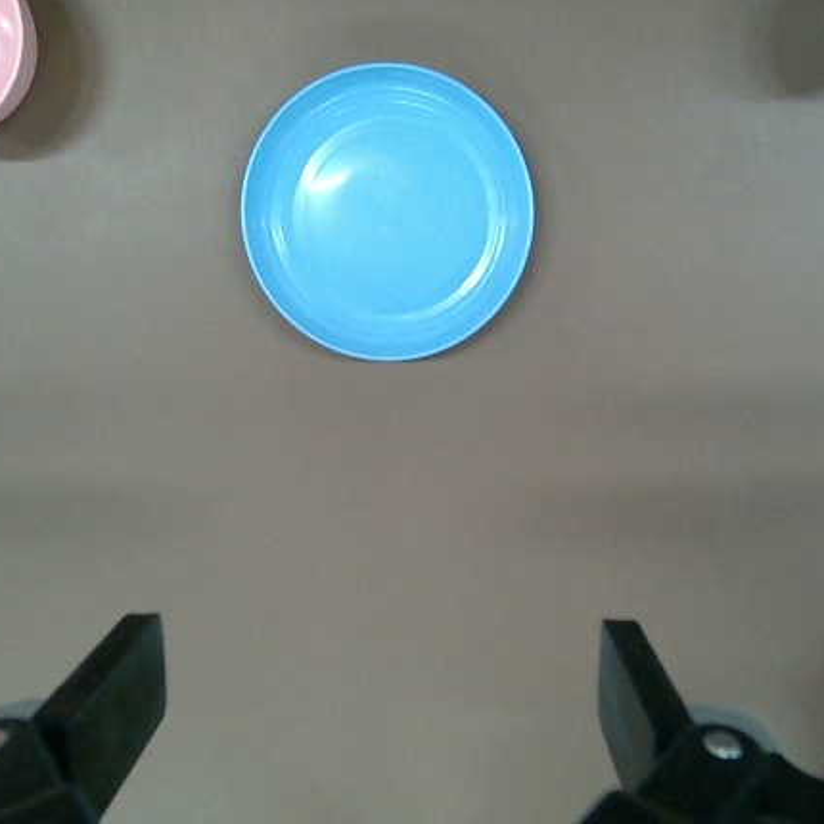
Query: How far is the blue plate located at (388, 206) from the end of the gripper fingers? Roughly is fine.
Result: 40 cm.
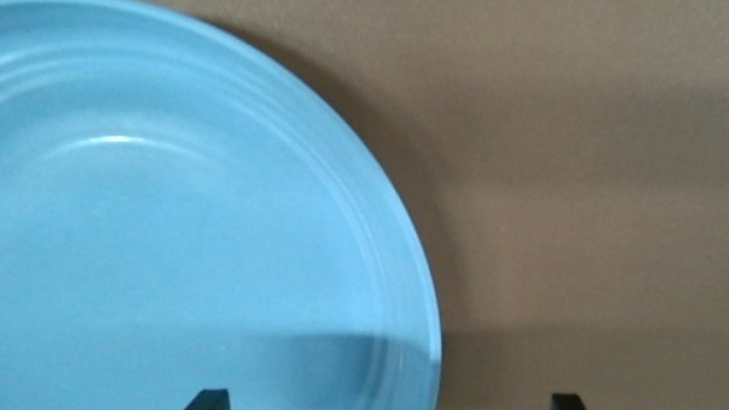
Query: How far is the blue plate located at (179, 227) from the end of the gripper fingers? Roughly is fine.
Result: 9 cm.
